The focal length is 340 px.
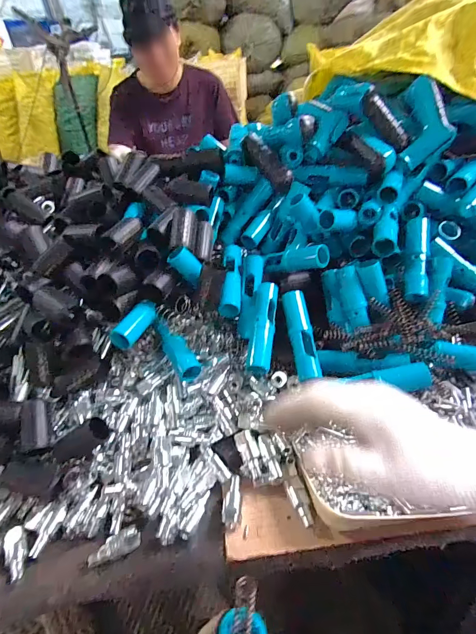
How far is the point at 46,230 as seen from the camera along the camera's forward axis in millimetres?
573

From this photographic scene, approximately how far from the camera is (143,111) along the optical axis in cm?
145.4

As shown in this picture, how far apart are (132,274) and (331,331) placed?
0.935ft

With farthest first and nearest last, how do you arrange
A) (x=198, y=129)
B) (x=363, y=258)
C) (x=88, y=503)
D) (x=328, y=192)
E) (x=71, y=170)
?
(x=198, y=129) → (x=71, y=170) → (x=328, y=192) → (x=363, y=258) → (x=88, y=503)

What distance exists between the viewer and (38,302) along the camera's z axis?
1.477ft

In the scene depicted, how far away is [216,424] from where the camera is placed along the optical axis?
43.5 centimetres

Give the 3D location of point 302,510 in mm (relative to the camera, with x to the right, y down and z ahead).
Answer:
(71, 212, 371)

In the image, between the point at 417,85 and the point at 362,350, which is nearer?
the point at 362,350

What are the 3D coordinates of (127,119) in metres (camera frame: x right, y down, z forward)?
(-0.471, -0.841, 1.443)

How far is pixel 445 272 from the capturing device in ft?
1.529

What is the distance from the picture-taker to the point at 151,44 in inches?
49.46

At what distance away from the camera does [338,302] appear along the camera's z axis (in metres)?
0.487

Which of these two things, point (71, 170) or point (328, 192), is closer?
point (328, 192)

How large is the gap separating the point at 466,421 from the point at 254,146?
1.646 feet

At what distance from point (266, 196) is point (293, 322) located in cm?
26.0

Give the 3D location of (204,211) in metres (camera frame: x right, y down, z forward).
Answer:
(-0.052, -0.165, 0.526)

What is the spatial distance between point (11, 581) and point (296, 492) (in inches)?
12.39

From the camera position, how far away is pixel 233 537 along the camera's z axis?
0.367 m

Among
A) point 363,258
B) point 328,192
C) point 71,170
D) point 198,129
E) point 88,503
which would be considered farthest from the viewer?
point 198,129

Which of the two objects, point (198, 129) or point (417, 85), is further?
point (198, 129)

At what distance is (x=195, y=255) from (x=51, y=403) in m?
0.284

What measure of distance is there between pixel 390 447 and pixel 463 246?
404mm

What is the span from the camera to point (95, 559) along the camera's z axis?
0.359m
